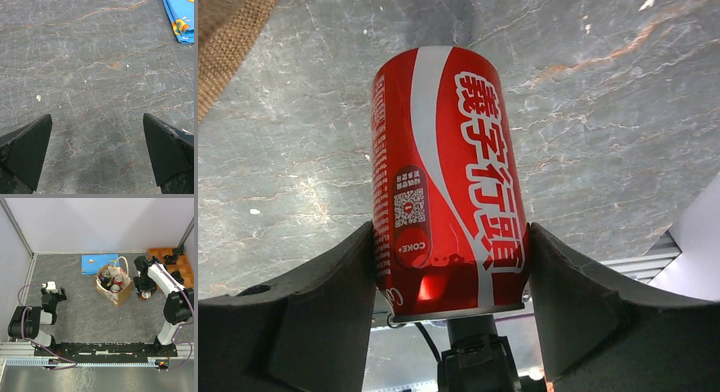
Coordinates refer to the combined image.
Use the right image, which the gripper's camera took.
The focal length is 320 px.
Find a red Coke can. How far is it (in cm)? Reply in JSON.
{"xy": [442, 171], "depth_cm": 11.9}
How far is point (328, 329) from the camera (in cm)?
8.1
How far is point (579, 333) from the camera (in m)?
0.082
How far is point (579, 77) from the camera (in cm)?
22.5
